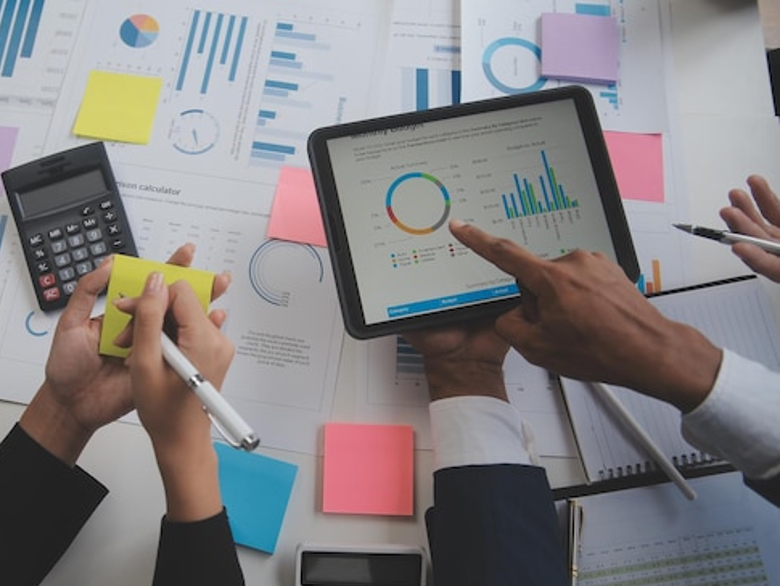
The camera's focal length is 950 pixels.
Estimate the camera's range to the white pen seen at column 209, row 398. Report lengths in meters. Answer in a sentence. From the lens, the white pen seen at column 209, row 398 is about 0.629 m away.
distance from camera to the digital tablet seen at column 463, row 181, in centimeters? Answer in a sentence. From the lens, the digital tablet seen at column 463, row 181 is about 74.3 cm away.
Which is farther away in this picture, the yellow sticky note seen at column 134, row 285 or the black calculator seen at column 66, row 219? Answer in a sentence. Of the yellow sticky note seen at column 134, row 285 and the black calculator seen at column 66, row 219, the one farther from the camera is the black calculator.
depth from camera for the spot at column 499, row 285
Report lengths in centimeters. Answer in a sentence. The distance between the lens and the spot at column 499, row 285 is 73.8 cm.
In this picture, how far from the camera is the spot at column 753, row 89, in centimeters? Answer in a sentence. Along the camera's viewing axis, the spot at column 753, row 89 is 85.4 cm out.
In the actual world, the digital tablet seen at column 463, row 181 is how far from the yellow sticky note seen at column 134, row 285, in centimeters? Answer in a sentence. The digital tablet seen at column 463, row 181 and the yellow sticky note seen at column 134, row 285 sit about 26.9 cm from each other.
